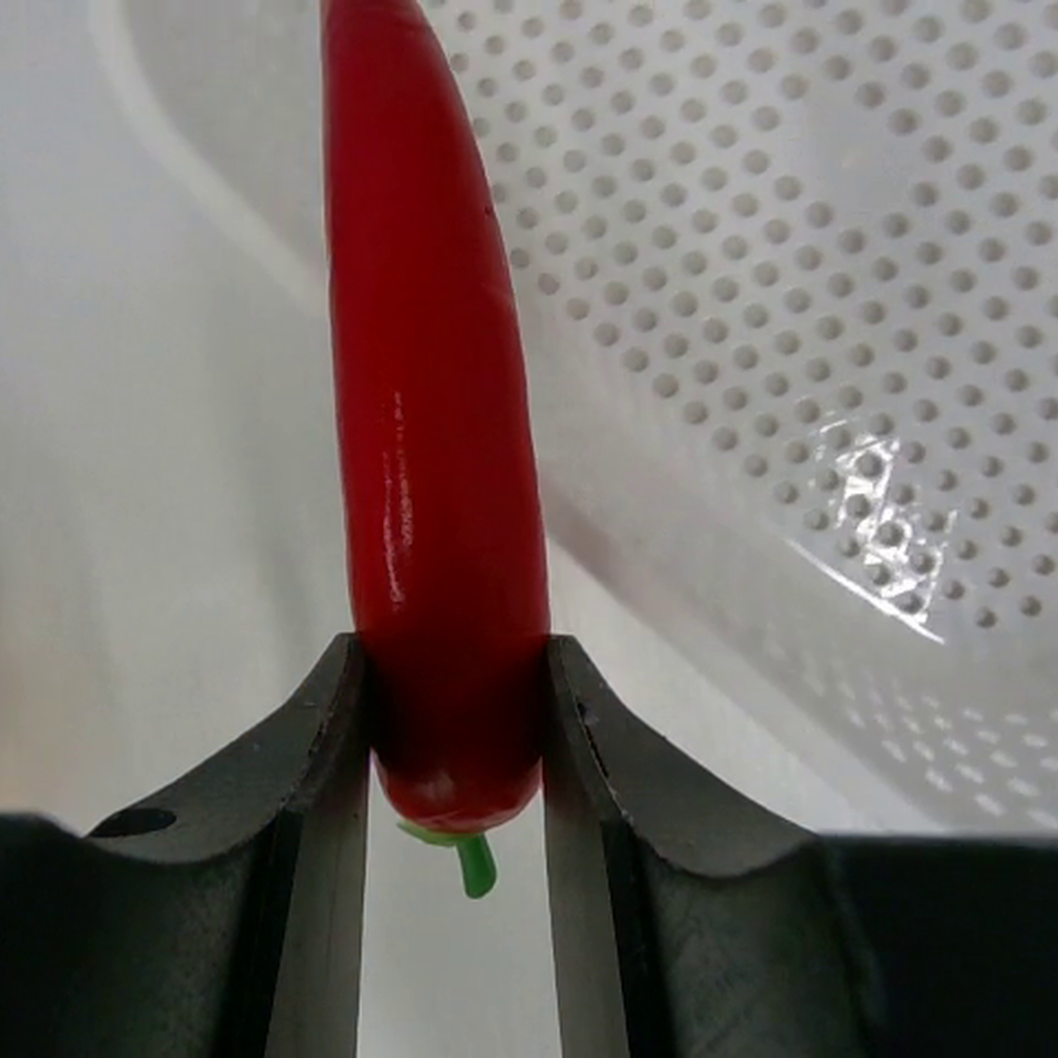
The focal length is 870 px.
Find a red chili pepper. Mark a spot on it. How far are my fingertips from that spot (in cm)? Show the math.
Where the fingertips would meet: at (463, 654), depth ≈ 14.9 cm
Red chili pepper: at (448, 578), depth ≈ 12.6 cm
Forward = object depth - fingertip depth = 12.6 - 14.9 = -2.3 cm
Right of the fingertips ≈ -0.2 cm
Down from the fingertips ≈ -1.4 cm
Distance = √(forward² + right² + down²) = √((-2.3)² + (-0.2)² + (-1.4)²) = 2.7 cm
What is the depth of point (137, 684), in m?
0.32
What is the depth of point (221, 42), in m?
0.28
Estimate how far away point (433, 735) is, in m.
0.13
